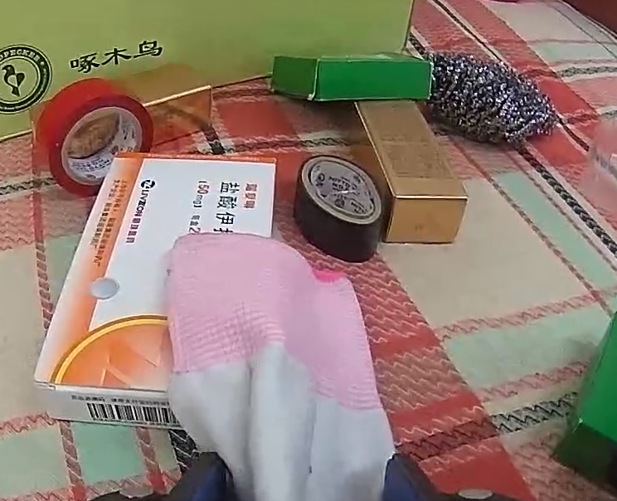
- How much distance separates the camera from the steel scrubber near (488, 98)?
- approx. 29.2 cm
- What depth does the camera see the glove near (289, 372) at?
- approx. 14.2 cm
- Is the lime bin near (164, 7) at less than 50 cm from the camera?
- yes
- From the camera, how far is the gold box near (409, 168)?
- approx. 24.4 cm
- Given 40 cm, is the orange pill box near (148, 264) nearer the camera than that?
- yes
- Along the viewing direction, how far away is pixel (412, 325)?
- approx. 21.2 cm
- Please tell me whether pixel (268, 166) or pixel (332, 378) is farther from the camera.
- pixel (268, 166)
